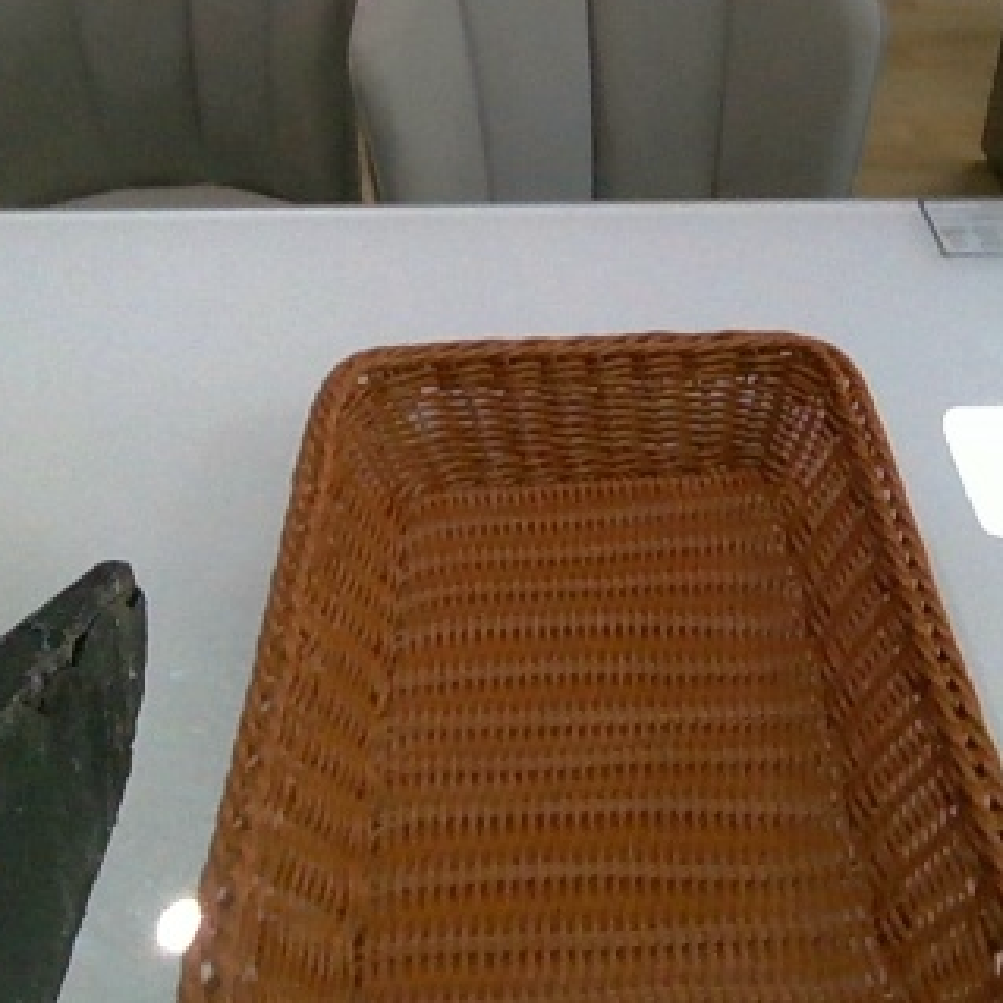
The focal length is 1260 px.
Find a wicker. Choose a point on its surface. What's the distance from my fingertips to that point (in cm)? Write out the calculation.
Where the fingertips would meet: pixel (658, 603), depth: about 10.0 cm
Wicker: pixel (617, 765), depth: about 45.9 cm
Forward = object depth - fingertip depth = 45.9 - 10.0 = 35.9 cm
Right of the fingertips: about 1.3 cm
Down from the fingertips: about 14.0 cm
Total distance = sqrt(forward^2 + right^2 + down^2) = sqrt(35.9^2 + 1.3^2 + 14.0^2) = 38.6 cm
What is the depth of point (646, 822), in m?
0.441
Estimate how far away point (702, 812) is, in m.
0.443
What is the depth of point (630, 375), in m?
0.575
